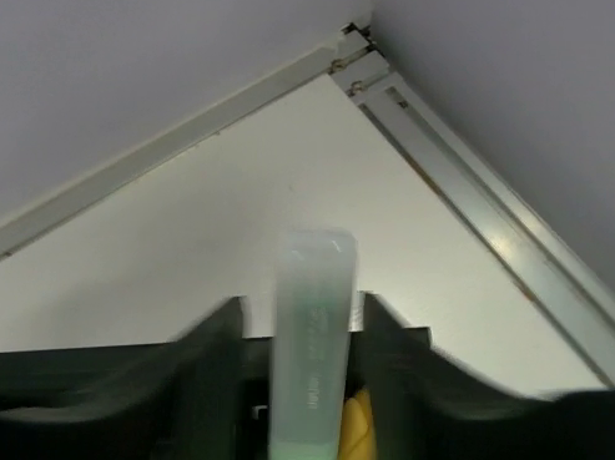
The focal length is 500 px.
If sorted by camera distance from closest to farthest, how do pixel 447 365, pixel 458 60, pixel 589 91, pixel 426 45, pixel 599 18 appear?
pixel 447 365, pixel 599 18, pixel 589 91, pixel 458 60, pixel 426 45

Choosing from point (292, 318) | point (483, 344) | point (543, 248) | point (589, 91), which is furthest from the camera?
point (543, 248)

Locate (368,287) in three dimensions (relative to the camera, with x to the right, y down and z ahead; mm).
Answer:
(40, 37, 321)

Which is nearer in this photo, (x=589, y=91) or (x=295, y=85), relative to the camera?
(x=589, y=91)

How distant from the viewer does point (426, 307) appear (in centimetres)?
31.1

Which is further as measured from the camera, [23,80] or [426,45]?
[426,45]

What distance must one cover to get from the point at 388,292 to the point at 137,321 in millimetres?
166

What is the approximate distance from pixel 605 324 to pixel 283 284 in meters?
0.27

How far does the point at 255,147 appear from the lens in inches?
14.80

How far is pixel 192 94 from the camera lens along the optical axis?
1.311ft

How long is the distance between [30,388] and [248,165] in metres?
0.23

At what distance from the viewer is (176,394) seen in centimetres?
8.0

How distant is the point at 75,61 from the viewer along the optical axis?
326mm

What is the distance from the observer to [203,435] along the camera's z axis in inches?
3.81

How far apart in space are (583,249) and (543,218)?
0.116 feet

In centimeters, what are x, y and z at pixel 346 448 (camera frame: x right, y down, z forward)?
(1.3, 7.6, 16.9)

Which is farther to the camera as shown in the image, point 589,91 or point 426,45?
point 426,45

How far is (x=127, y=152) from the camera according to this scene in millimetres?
402

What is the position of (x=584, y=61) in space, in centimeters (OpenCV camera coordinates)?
(15.0, -9.1, 26.3)

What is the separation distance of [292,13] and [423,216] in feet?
0.63

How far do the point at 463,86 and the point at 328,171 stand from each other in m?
0.12

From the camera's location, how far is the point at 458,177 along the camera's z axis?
0.36 metres

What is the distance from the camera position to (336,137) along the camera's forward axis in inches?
14.69
